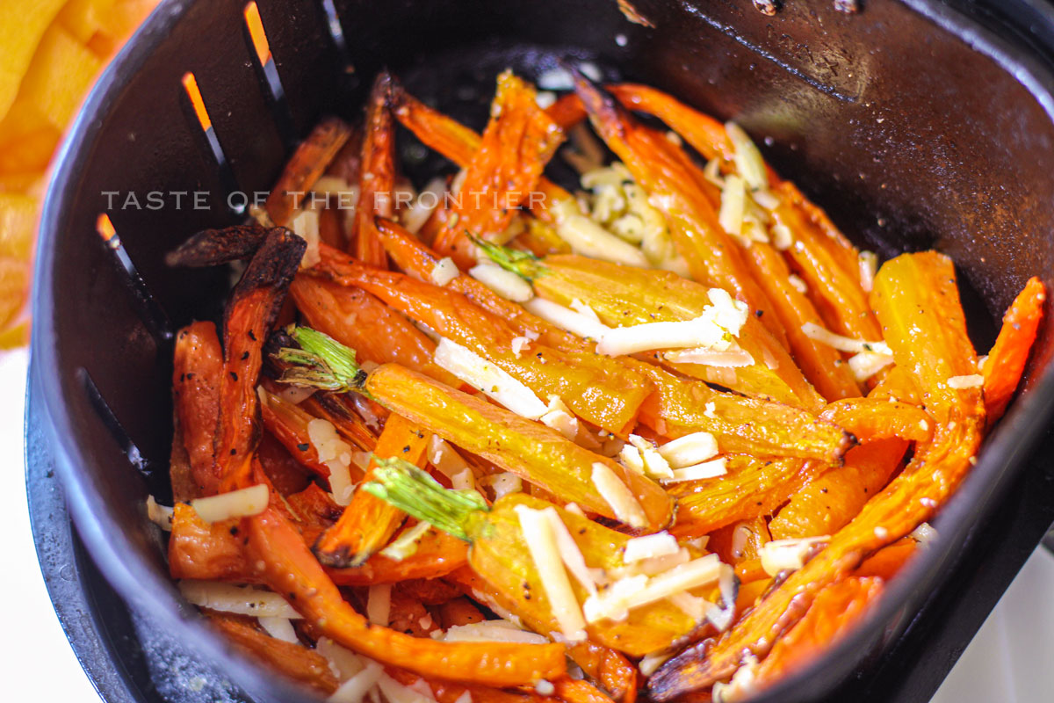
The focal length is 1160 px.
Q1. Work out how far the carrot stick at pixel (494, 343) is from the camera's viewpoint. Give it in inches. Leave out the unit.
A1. 10.6

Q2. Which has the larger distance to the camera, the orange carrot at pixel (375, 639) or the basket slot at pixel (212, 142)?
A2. basket slot

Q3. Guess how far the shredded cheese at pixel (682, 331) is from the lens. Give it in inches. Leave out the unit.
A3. 10.5

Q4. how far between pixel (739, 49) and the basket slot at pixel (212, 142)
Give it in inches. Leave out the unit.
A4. 5.3

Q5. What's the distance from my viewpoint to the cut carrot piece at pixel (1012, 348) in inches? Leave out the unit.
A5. 10.1

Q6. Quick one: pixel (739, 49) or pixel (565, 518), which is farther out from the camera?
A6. pixel (739, 49)

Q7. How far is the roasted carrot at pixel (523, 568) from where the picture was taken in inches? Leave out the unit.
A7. 9.3

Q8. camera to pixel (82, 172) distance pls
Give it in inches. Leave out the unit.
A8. 9.2

